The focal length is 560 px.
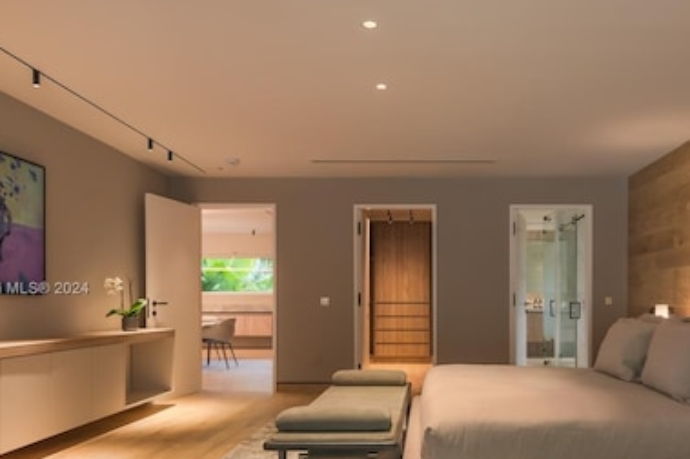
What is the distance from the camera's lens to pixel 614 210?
19.8ft

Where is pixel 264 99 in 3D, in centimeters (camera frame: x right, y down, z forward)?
(-52, -89, 414)

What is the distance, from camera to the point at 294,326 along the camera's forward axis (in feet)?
21.5

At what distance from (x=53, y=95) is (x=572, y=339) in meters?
5.56

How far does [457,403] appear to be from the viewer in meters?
2.63

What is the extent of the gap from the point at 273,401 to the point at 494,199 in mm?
3282

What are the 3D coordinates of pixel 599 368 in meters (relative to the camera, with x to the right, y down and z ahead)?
(1.83, 1.00, 3.69)

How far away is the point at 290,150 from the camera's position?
550cm

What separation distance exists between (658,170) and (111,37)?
470 centimetres

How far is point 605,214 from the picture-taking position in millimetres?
6038

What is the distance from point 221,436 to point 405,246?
19.2ft

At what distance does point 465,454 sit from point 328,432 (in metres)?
0.68

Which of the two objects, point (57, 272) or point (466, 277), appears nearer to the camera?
point (57, 272)

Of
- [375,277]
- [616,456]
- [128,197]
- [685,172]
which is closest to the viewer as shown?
[616,456]

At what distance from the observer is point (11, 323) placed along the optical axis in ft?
14.1

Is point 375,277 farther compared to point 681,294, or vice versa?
point 375,277

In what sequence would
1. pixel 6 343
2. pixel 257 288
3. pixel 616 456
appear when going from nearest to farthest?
1. pixel 616 456
2. pixel 6 343
3. pixel 257 288

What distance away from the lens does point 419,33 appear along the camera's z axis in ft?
9.90

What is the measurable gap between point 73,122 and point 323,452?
370 centimetres

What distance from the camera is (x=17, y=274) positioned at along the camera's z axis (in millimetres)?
4342

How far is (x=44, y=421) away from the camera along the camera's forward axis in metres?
3.91

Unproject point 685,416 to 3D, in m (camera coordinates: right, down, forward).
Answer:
(1.56, 0.85, 2.26)

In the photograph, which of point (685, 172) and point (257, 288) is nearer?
point (685, 172)
